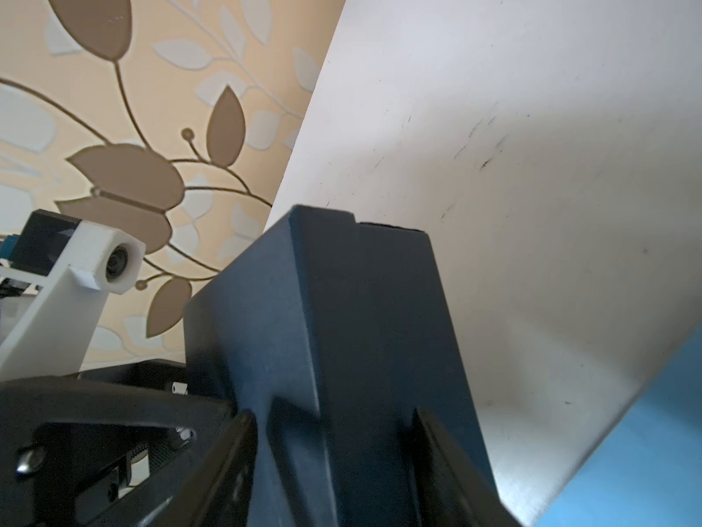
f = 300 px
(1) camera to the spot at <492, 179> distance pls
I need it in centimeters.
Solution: approximately 20.4 cm
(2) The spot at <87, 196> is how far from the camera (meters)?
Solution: approximately 0.375 m
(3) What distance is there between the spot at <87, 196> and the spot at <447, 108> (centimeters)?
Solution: approximately 45.7 cm
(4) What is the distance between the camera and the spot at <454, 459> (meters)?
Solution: approximately 0.072 m
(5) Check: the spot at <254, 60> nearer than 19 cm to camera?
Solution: no
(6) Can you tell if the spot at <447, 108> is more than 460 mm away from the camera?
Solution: no
